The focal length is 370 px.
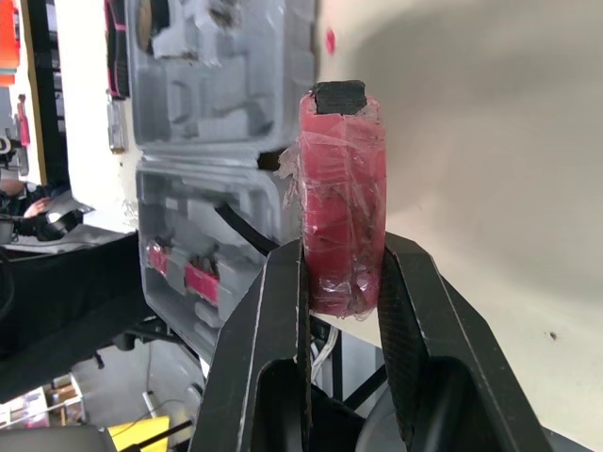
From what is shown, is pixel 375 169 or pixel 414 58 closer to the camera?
pixel 375 169

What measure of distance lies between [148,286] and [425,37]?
10.88 inches

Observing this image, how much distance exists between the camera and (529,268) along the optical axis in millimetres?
102

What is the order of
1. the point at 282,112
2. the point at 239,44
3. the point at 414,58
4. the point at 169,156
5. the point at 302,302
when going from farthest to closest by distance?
1. the point at 169,156
2. the point at 239,44
3. the point at 282,112
4. the point at 414,58
5. the point at 302,302

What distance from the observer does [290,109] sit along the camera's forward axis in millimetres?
152

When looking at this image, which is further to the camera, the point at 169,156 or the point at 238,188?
the point at 169,156

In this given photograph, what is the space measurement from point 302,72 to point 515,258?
0.104 metres

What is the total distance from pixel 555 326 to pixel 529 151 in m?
0.048

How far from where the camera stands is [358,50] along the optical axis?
136 millimetres

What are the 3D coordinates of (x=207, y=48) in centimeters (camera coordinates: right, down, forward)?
(-5.2, -9.7, 20.3)

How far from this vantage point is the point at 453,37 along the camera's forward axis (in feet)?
0.360

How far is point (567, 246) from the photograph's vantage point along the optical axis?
9.5 cm

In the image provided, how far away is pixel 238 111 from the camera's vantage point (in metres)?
0.178

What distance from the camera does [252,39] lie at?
17.4cm

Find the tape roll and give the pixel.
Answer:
(343,207)

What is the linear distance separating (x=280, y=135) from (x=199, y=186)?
0.102 metres

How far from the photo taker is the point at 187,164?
23.5 centimetres

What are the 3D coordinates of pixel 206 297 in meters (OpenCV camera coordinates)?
(-0.058, 0.044, 0.226)
